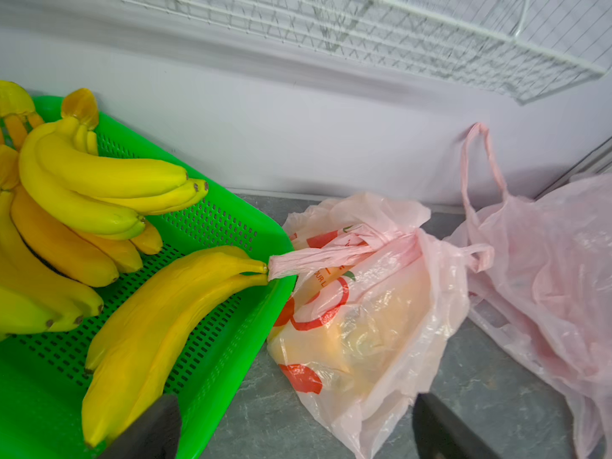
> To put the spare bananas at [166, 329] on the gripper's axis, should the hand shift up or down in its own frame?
You'd move down.
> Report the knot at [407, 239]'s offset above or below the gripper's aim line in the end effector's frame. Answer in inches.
It's 1.3 in down in the gripper's frame.
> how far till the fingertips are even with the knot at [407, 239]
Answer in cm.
Approx. 20.0 cm.
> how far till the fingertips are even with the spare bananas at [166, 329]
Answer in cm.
Approx. 15.0 cm.
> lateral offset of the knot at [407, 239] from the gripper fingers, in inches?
Should be 4.7 in to the right.
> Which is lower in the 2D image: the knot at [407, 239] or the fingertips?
In the 2D image, the fingertips appear lower than the knot at [407, 239].
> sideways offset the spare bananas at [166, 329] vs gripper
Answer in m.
Probably 0.118 m to the left.
